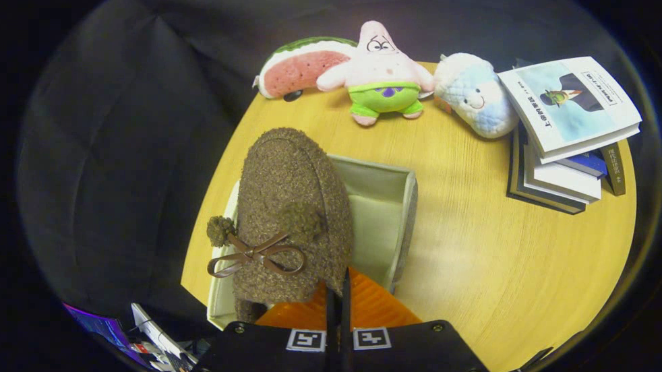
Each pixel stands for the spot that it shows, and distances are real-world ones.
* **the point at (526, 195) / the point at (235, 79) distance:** 105.3cm
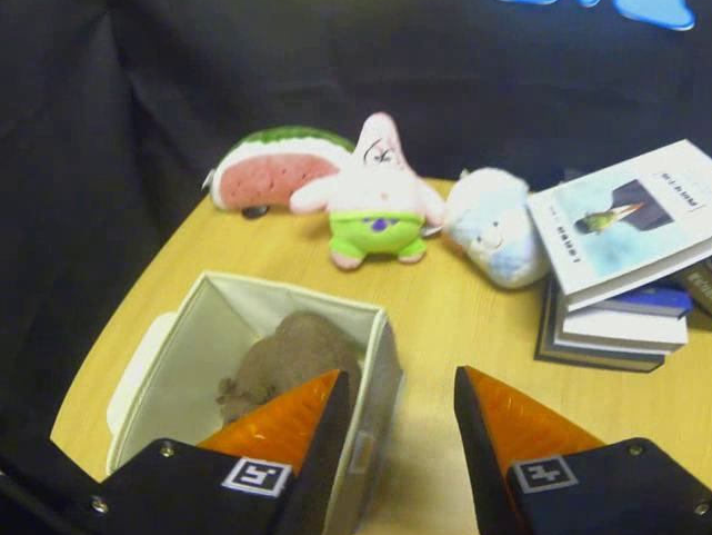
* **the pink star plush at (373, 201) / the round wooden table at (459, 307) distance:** 19.7cm
